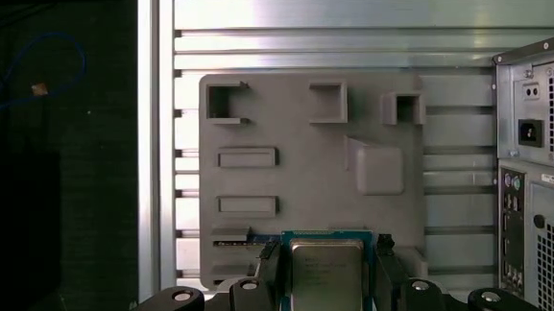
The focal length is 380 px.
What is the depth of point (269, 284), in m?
0.119
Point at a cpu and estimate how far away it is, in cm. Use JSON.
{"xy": [327, 280], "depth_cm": 15.7}
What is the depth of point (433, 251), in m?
0.377
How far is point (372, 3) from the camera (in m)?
0.382
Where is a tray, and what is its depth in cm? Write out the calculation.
Pixel: (305, 133)
Endpoints: (199, 178), (421, 175)
Apparent size = sqrt((421 - 199)**2 + (178 - 175)**2) = 222 px
Actual size ~ 21.7 cm
Depth = focal length * actual size / apparent size = 380 * 21.7 / 222 = 37.1 cm
